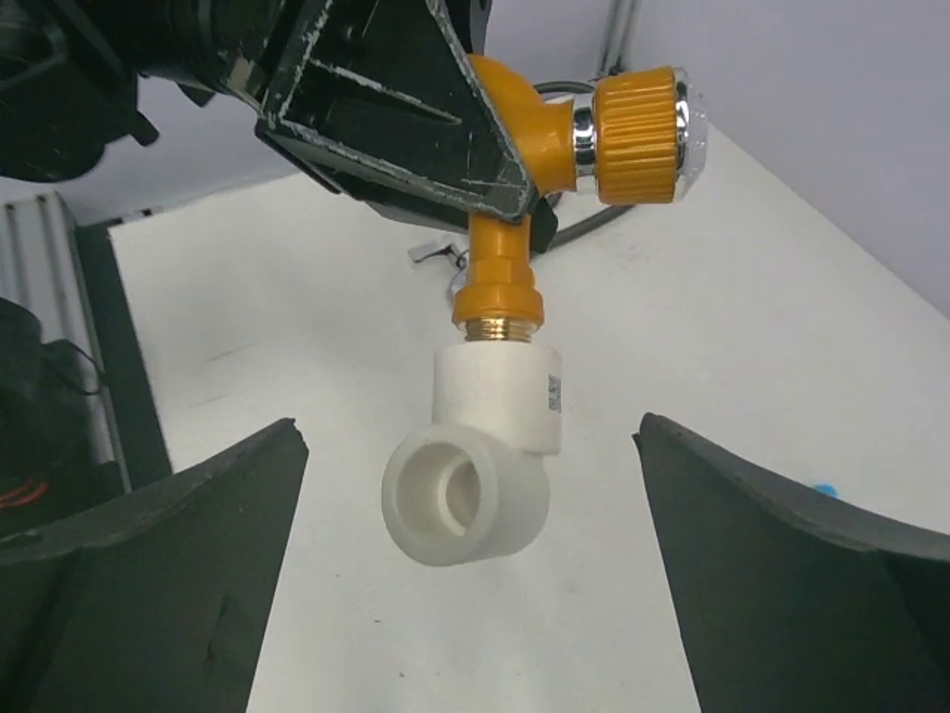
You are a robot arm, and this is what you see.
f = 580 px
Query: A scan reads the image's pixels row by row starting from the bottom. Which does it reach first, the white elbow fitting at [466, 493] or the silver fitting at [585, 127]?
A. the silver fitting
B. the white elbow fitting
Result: B
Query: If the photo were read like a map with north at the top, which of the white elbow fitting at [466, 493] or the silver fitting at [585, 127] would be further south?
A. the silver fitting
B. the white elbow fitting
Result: B
